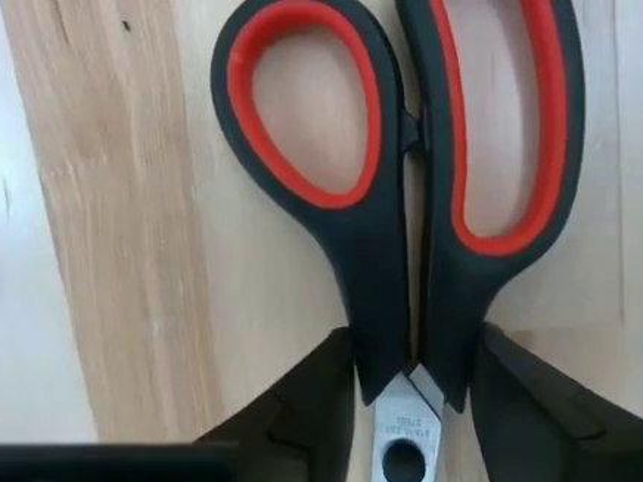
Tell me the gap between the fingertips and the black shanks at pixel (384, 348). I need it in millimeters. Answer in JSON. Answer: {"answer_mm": 10}
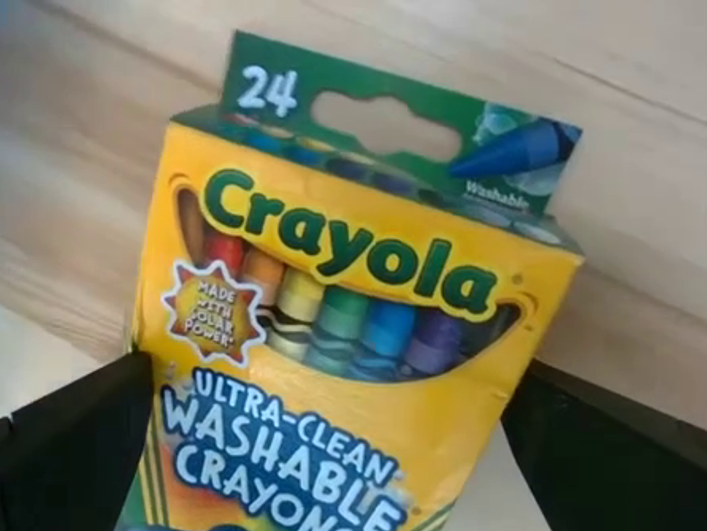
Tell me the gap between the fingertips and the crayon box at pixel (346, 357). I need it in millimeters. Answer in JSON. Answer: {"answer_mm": 20}
